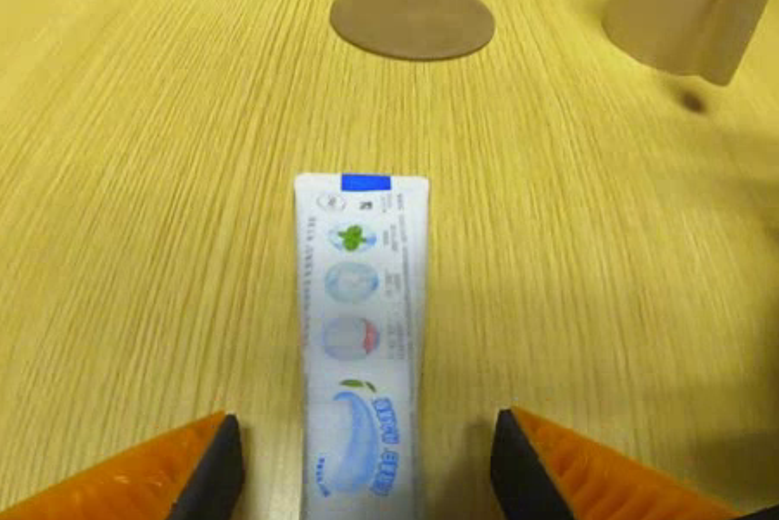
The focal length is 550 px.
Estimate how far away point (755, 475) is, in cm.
13.3
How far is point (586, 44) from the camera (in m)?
0.279
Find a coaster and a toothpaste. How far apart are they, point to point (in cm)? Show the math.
Coaster: pixel (410, 19), depth ~ 27.9 cm
Toothpaste: pixel (360, 384), depth ~ 13.4 cm
Offset across the image ~ 16.8 cm
Depth offset = 27.9 - 13.4 = 14.5 cm
Distance = sqrt(offset across the image**2 + depth offset**2) = sqrt(16.8**2 + 14.5**2) = 22.2 cm
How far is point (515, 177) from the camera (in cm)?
21.2
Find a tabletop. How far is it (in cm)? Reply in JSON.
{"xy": [2, 177], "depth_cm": 19.9}
